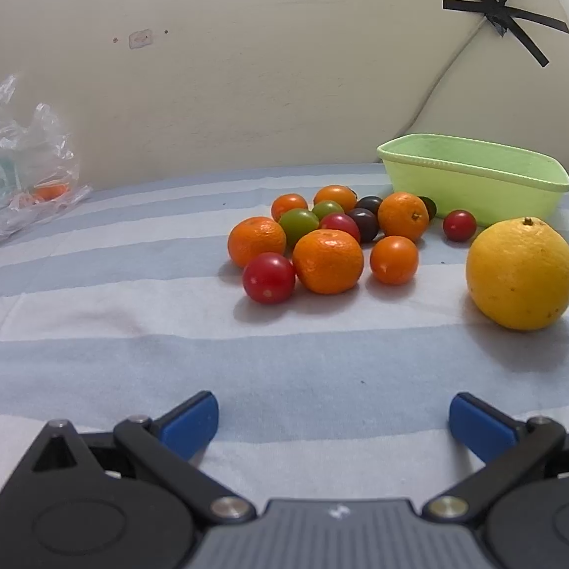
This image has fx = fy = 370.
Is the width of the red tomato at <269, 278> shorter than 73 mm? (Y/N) Y
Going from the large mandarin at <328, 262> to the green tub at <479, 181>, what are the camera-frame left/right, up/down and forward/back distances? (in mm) right by 116 mm / up by 75 mm / forward by 59 mm
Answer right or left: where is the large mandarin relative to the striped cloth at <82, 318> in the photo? right
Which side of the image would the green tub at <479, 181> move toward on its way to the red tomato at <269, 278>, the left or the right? left
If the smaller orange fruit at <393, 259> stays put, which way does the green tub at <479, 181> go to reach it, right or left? left
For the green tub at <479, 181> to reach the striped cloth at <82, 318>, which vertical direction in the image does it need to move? down
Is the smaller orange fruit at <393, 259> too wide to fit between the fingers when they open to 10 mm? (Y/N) Y
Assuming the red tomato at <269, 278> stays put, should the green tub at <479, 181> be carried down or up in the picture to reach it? down
